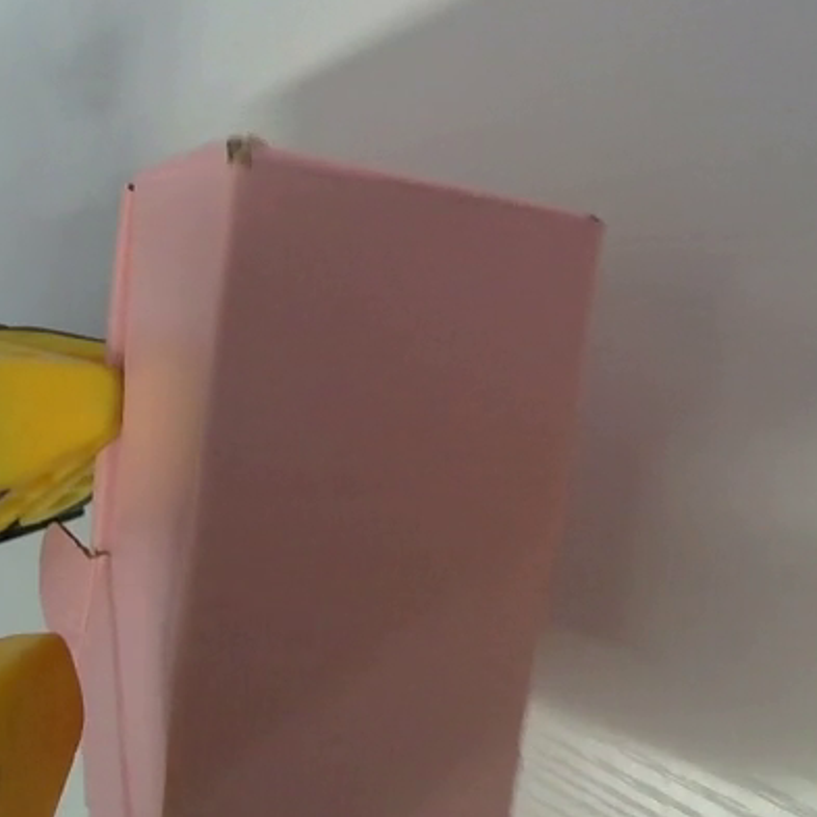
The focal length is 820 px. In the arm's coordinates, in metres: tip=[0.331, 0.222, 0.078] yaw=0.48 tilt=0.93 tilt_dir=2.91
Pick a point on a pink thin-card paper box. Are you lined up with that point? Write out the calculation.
Pink thin-card paper box: at (298, 618)
Where the gripper would land if lowered vertically: (711, 600)
Gap right in the picture ≈ -0.010 m
Gap up in the picture ≈ 0.006 m (as if seen from straight overhead; perspective puts the point's pixel below the landing spot)
Picture right, in the arm's axes = (cos(yaw), sin(yaw)) = (cos(0.48), sin(0.48)) = (0.887, 0.462)
Picture up, in the arm's axes = (-sin(yaw), cos(yaw)) = (-0.462, 0.887)
Move = gap right × picture right + gap up × picture up = -0.010 × (0.887, 0.462) + 0.006 × (-0.462, 0.887) = (-0.012, 0.001) m
Goal = tip + move = (0.331, 0.222) + (-0.012, 0.001) = (0.319, 0.223) m
Length of the move = √((-0.012)² + 0.001²) = 0.012 m
Lined up (within 0.02 m)? 0.012 < 0.02, so yes
